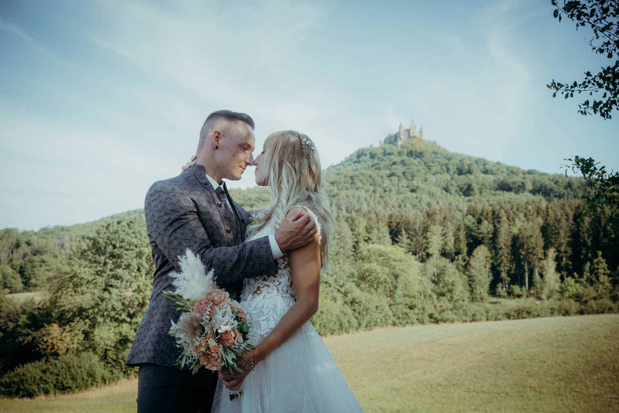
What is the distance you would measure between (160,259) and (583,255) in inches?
2298

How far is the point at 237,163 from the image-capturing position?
9.75ft

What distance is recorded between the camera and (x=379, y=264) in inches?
1708

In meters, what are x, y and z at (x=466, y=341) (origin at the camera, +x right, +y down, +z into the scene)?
(12.39, 10.71, 28.17)

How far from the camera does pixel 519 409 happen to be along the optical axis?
17.3 meters

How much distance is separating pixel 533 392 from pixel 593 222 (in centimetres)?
2044

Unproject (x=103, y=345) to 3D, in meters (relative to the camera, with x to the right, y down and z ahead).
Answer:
(-13.51, 9.10, 23.33)

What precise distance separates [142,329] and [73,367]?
25.8m

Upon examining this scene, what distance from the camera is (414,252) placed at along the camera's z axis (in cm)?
5556

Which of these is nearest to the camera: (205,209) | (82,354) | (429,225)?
(205,209)

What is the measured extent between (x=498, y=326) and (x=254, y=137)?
1429 inches

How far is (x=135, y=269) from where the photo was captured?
81.1 feet

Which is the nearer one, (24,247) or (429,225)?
(24,247)

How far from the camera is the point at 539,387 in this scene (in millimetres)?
19656

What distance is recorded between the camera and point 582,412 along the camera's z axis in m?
16.1

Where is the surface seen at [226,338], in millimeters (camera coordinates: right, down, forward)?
(-427, 678, 1824)

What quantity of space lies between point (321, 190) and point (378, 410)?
17057 mm

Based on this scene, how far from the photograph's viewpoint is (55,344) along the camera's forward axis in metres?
22.9

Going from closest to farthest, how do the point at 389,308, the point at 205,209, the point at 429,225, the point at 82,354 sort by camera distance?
the point at 205,209, the point at 82,354, the point at 389,308, the point at 429,225

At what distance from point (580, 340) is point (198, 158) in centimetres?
3176

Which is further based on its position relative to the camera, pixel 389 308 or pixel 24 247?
pixel 389 308

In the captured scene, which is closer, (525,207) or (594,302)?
(594,302)

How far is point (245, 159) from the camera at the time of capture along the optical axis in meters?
3.04
